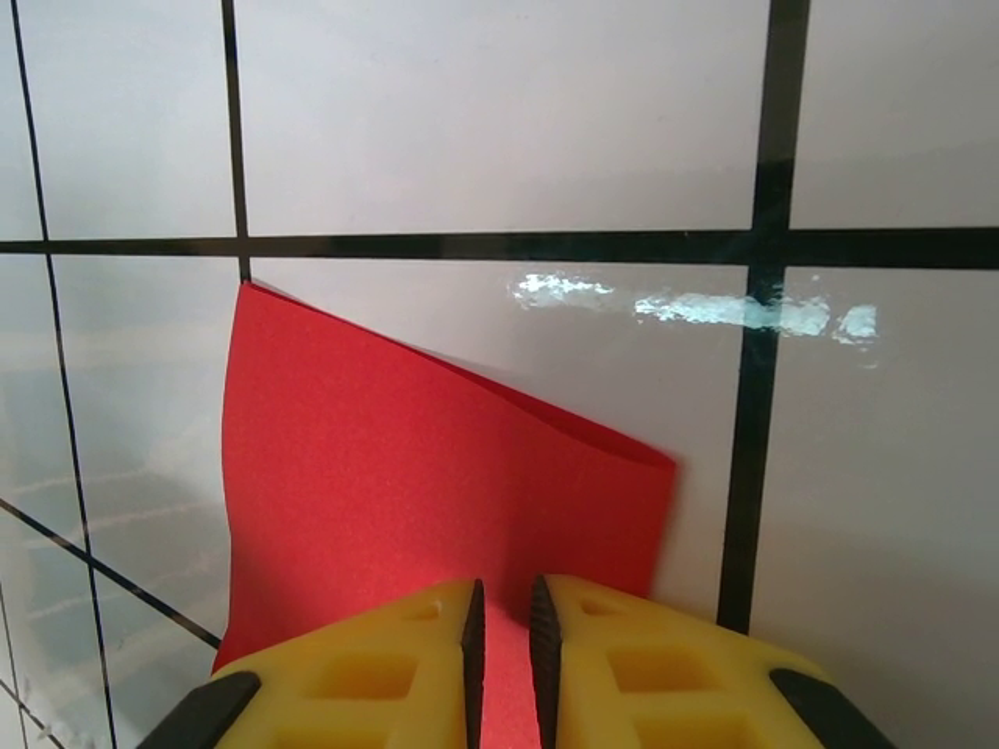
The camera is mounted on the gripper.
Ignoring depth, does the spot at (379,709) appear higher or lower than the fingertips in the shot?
Lower
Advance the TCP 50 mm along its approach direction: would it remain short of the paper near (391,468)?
No
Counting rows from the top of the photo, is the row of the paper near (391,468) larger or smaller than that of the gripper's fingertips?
Smaller
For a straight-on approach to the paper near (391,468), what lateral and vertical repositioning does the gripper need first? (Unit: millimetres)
21 to the left, then 10 up
